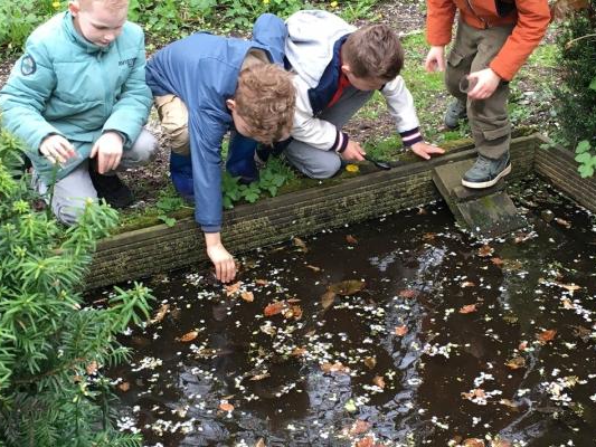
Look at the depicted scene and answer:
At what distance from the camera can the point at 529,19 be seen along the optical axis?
12.3 ft

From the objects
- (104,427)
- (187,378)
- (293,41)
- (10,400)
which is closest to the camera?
(10,400)

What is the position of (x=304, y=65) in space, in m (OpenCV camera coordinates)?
(0.03, -0.72, 3.86)

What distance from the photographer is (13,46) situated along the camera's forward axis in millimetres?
5804

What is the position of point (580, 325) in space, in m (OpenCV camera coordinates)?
(1.21, 0.44, 3.54)

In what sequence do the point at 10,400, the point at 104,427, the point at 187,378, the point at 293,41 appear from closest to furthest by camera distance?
the point at 10,400
the point at 104,427
the point at 187,378
the point at 293,41

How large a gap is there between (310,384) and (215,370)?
390 mm

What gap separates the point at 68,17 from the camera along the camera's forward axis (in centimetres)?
367

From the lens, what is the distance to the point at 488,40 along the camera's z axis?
13.3 feet

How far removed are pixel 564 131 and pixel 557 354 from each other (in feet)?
5.42

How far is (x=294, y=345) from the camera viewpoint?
11.4 ft

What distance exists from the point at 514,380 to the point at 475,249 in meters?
0.99

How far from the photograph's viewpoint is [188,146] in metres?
3.92

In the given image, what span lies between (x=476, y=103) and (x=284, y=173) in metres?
1.03

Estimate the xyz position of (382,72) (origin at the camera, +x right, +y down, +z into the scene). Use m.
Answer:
(0.37, -0.66, 3.66)

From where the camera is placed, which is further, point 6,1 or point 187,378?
point 6,1

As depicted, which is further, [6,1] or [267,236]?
[6,1]

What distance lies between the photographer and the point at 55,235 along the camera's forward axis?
5.89 ft

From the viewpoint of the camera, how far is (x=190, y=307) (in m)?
3.73

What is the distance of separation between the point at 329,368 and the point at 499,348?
712mm

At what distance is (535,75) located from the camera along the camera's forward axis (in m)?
5.36

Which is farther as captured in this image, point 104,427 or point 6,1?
point 6,1

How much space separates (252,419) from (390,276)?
3.72 feet
